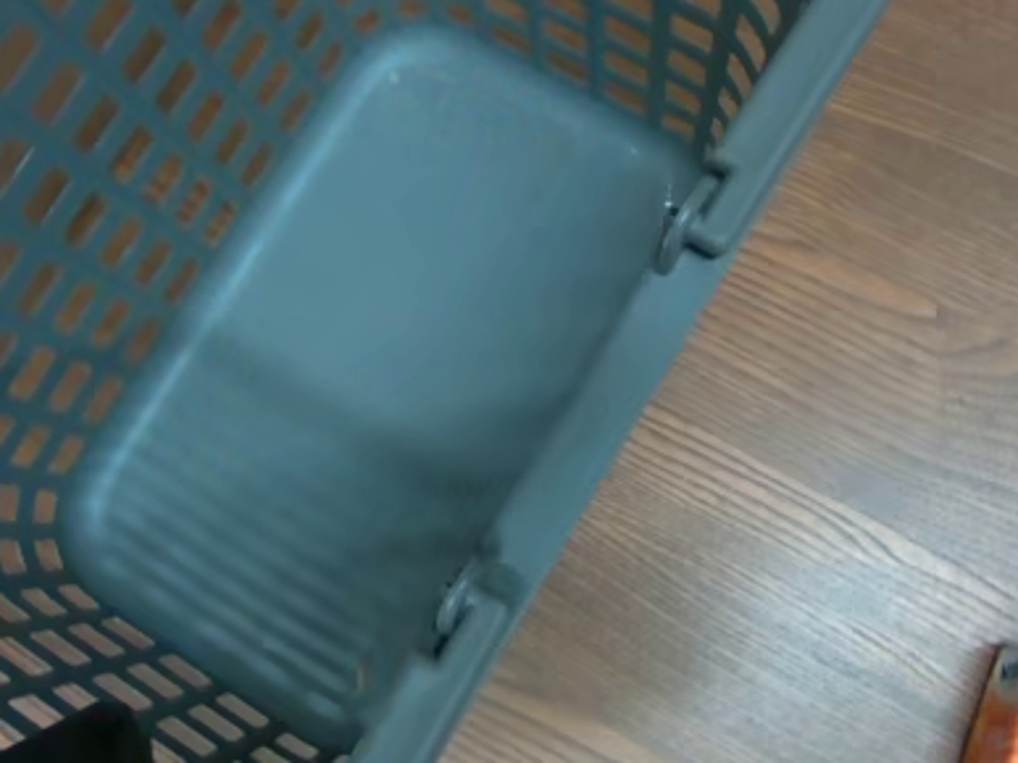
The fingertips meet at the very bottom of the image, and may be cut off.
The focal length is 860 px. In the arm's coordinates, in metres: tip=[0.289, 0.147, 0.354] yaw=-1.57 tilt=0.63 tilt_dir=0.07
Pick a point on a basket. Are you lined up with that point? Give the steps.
Basket: at (245, 251)
Spot straight below the gripper: (632, 631)
Error right in the picture ≈ -0.211 m
Error up in the picture ≈ 0.201 m
Picture right, in the arm's axes = (cos(yaw), sin(yaw)) = (cos(-1.57), sin(-1.57)) = (0.001, -1.000)
Picture up, in the arm's axes = (-sin(yaw), cos(yaw)) = (1.000, 0.001)
Move = error right × picture right + error up × picture up = -0.211 × (0.001, -1.000) + 0.201 × (1.000, 0.001) = (0.201, 0.211) m
Target = tip + move = (0.289, 0.147) + (0.201, 0.211) = (0.490, 0.358) m
Length of the move = √(0.201² + 0.211²) = 0.291 m
Lined up (within 0.02 m)? 0.291 ≥ 0.02, so no
